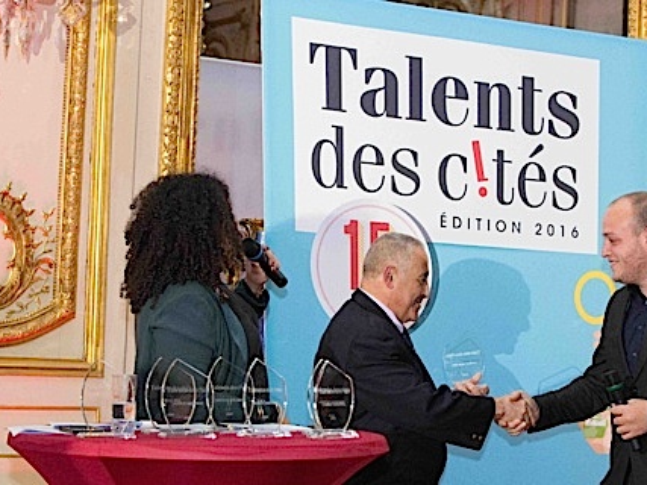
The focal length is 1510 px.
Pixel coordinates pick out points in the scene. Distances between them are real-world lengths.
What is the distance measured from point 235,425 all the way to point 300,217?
1347 mm

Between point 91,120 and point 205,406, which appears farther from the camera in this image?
point 91,120

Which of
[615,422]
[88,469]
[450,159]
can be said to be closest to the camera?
[88,469]

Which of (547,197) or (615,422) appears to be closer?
(615,422)

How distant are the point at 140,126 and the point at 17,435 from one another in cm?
228

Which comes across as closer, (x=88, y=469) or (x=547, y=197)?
(x=88, y=469)

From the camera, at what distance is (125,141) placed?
5430 mm

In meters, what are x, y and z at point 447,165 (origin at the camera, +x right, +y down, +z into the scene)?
(0.41, -0.26, 5.02)

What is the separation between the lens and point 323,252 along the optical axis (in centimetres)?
482

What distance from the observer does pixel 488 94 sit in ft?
16.8

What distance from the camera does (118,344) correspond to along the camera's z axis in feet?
17.7

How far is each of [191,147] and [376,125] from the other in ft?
2.94

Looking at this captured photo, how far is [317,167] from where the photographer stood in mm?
4808

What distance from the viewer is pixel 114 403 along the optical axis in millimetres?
3309

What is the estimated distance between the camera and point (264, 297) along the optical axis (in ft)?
15.8

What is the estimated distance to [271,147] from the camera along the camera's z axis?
15.5 ft

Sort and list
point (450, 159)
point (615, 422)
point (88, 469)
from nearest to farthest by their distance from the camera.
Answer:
point (88, 469), point (615, 422), point (450, 159)

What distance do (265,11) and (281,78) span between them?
8.6 inches

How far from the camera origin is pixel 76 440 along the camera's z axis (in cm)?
312

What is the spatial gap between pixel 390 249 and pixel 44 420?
5.61ft

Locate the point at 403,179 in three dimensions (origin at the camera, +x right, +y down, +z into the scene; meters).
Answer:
(0.26, -0.21, 4.95)

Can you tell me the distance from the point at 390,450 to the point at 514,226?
1438mm

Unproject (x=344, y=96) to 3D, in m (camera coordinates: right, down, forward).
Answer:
(0.07, -0.47, 4.87)
